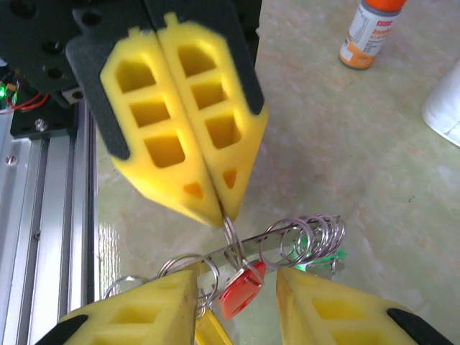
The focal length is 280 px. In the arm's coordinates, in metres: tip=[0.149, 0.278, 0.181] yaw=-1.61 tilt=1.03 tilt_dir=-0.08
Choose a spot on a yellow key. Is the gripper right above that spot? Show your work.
Yellow key: pixel (212, 332)
Spot straight below the gripper: (222, 330)
Error right in the image ~ -0.008 m
Error up in the image ~ -0.002 m
Image right, in the arm's axes = (cos(yaw), sin(yaw)) = (cos(-1.61), sin(-1.61)) = (-0.039, -0.999)
Image up, in the arm's axes = (-sin(yaw), cos(yaw)) = (0.999, -0.039)
Move = error right * image right + error up * image up = -0.008 * (-0.039, -0.999) + (-0.002) * (0.999, -0.039) = (-0.002, 0.008) m
Goal = tip + move = (0.149, 0.278) + (-0.002, 0.008) = (0.147, 0.286) m
Distance to move = sqrt((-0.002)**2 + 0.008**2) = 0.008 m
Lined up (within 0.02 m)? 0.008 < 0.02, so yes
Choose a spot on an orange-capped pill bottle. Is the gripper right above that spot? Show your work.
Orange-capped pill bottle: pixel (370, 32)
Spot straight below the gripper: (222, 330)
Error right in the image ~ 0.195 m
Error up in the image ~ 0.343 m
Image right, in the arm's axes = (cos(yaw), sin(yaw)) = (cos(-1.61), sin(-1.61)) = (-0.039, -0.999)
Image up, in the arm's axes = (-sin(yaw), cos(yaw)) = (0.999, -0.039)
Move = error right * image right + error up * image up = 0.195 * (-0.039, -0.999) + 0.343 * (0.999, -0.039) = (0.335, -0.208) m
Goal = tip + move = (0.149, 0.278) + (0.335, -0.208) = (0.484, 0.070) m
Distance to move = sqrt(0.335**2 + (-0.208)**2) = 0.394 m
Lined up (within 0.02 m)? 0.394 >= 0.02, so no
